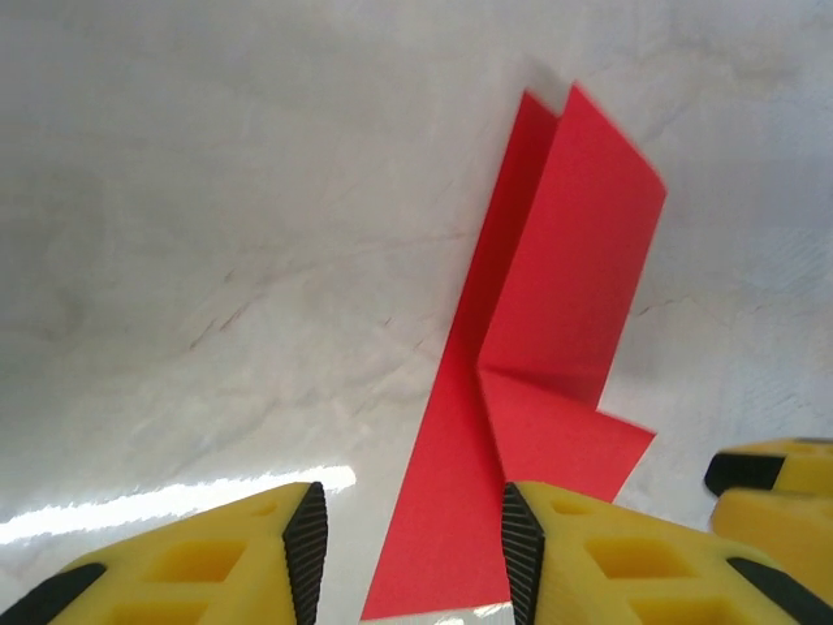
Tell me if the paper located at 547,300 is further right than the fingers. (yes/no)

Yes.

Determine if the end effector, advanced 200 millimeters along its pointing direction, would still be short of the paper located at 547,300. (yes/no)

No.

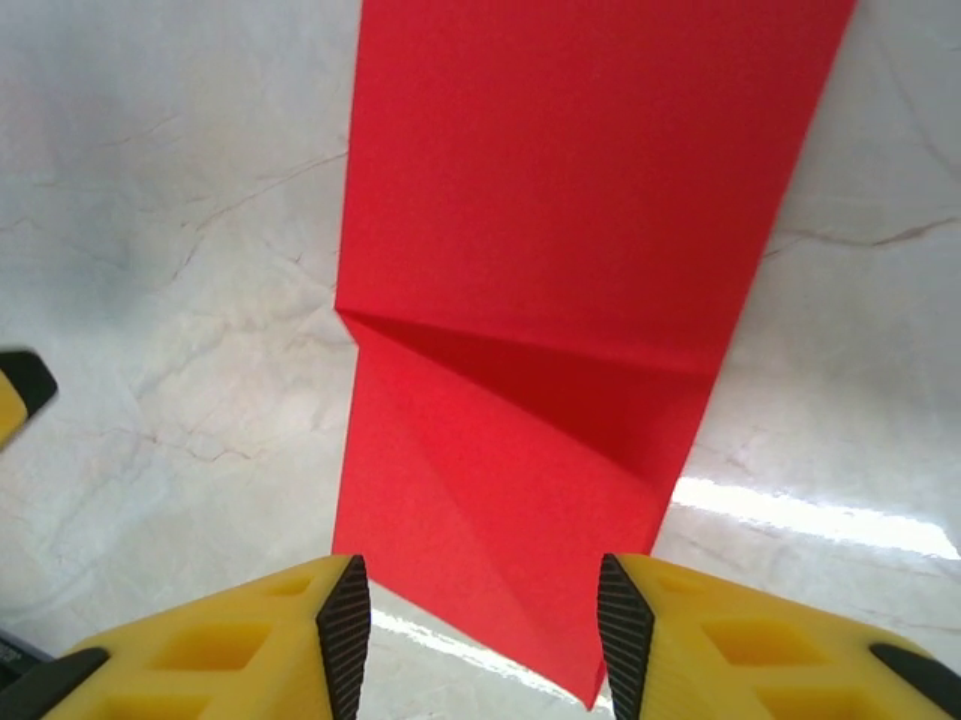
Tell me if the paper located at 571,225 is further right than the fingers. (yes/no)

Yes.

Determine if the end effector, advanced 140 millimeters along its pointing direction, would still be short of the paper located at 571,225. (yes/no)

No.

